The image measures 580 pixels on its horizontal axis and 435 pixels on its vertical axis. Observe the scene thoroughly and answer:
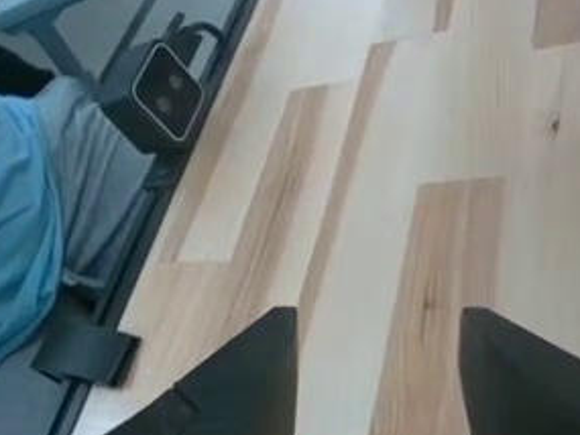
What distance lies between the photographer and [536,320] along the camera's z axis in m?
0.226

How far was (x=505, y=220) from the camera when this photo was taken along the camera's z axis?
0.839 ft

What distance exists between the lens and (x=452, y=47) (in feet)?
1.076

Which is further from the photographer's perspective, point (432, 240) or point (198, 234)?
point (198, 234)

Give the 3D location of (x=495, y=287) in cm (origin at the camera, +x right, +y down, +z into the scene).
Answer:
(7.6, 2.6, 24.1)

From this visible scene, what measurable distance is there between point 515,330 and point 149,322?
0.804 ft

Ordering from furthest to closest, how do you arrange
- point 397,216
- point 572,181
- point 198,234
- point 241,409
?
point 198,234
point 397,216
point 572,181
point 241,409

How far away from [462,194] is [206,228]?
0.429 feet

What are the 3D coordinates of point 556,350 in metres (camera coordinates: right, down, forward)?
(0.035, 0.018, 0.086)

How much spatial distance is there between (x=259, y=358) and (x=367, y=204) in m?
0.216

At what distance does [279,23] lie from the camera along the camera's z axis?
418 mm

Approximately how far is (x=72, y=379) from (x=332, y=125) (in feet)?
0.575

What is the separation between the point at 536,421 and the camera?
3.01 inches

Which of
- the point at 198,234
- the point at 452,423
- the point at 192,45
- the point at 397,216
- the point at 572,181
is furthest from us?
the point at 192,45

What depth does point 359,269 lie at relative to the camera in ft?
0.903

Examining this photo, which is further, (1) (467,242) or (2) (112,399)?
(2) (112,399)

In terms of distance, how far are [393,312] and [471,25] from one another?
0.163 meters

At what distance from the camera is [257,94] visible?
38.2cm

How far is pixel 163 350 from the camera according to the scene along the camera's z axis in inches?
11.82

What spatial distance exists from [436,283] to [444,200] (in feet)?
0.131

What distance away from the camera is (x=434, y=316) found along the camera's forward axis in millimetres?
246

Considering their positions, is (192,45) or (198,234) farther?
(192,45)

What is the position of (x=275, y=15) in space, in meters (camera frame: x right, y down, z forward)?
(-0.009, -0.130, 0.425)
